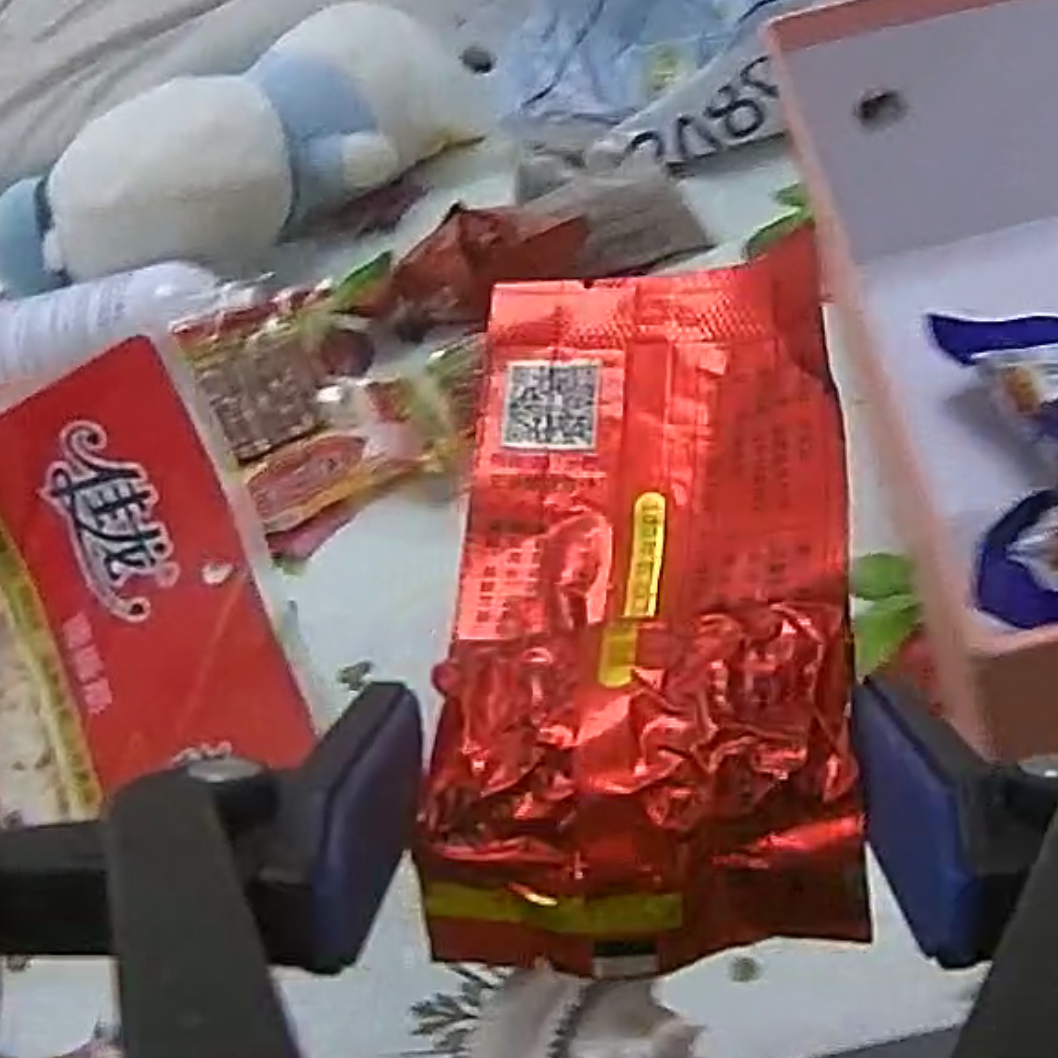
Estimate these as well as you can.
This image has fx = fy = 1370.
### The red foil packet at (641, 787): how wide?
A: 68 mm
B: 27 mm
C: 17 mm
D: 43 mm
D

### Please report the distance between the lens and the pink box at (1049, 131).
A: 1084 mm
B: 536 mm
B

